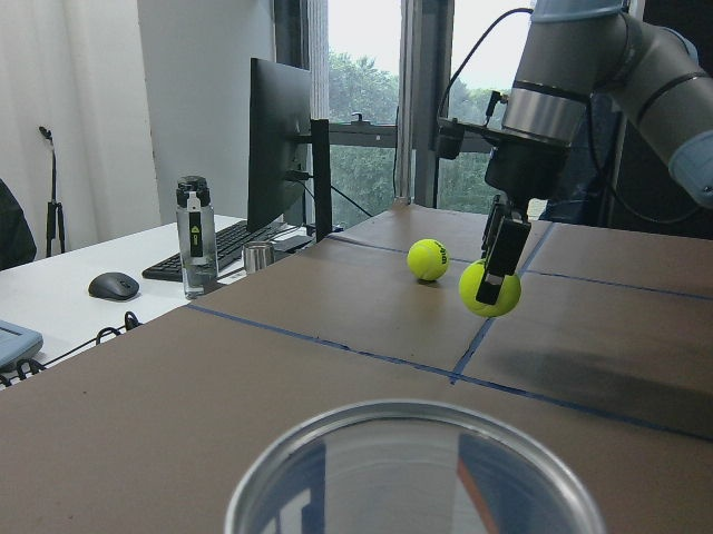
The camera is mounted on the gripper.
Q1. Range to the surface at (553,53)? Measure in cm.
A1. 47.6 centimetres

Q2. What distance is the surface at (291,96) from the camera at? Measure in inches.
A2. 44.8 inches

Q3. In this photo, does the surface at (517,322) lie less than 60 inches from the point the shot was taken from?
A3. Yes

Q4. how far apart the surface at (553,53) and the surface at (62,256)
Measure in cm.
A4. 122.6 centimetres

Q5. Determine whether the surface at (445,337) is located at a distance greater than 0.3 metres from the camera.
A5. Yes

